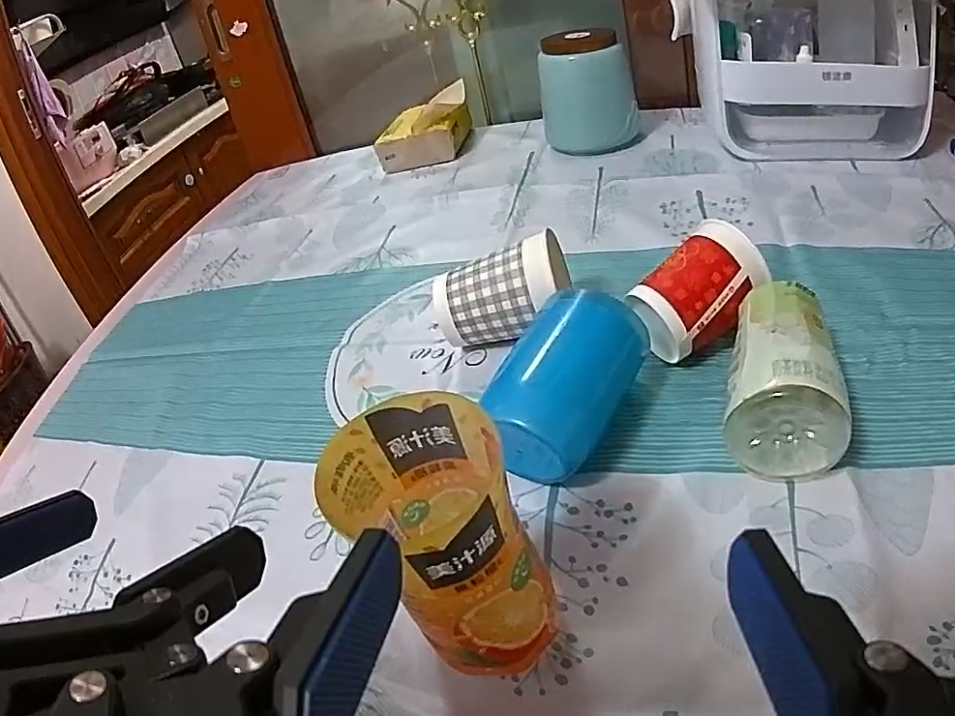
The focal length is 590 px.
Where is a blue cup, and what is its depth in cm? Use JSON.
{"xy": [564, 376], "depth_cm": 30.7}
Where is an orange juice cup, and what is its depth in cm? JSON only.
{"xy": [414, 468], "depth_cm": 21.0}
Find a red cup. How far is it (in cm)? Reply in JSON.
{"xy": [688, 303], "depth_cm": 34.4}
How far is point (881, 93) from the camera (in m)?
0.487
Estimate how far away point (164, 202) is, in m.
1.398
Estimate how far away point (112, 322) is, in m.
0.590
